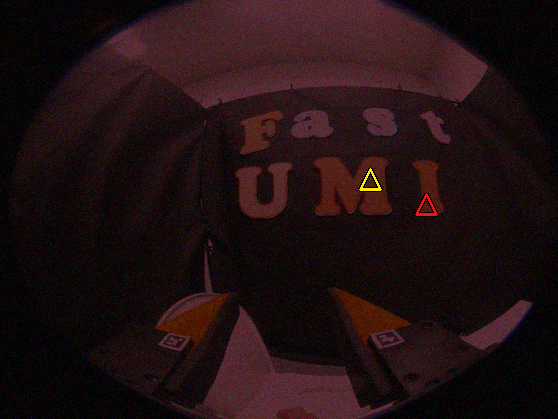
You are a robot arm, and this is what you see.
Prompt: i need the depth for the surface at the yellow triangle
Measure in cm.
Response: 80.1 cm.

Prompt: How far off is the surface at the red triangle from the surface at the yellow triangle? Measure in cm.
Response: 32.3 cm.

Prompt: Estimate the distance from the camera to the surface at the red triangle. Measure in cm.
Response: 67.7 cm.

